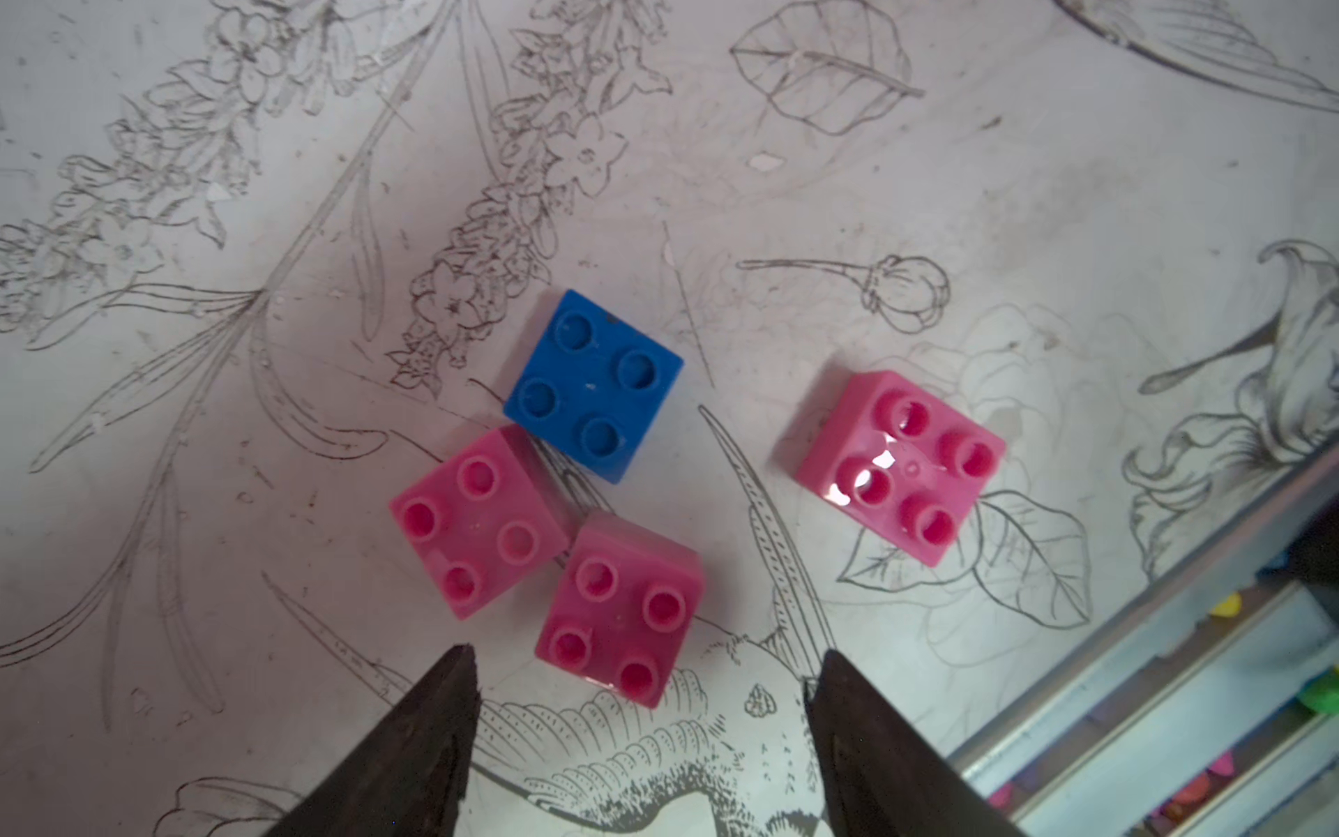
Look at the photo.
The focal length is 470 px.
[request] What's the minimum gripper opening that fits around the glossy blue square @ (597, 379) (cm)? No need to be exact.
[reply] About 3 cm
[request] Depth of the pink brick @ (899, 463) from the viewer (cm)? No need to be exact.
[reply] About 11 cm
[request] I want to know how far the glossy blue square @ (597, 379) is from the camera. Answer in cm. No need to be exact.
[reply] About 11 cm
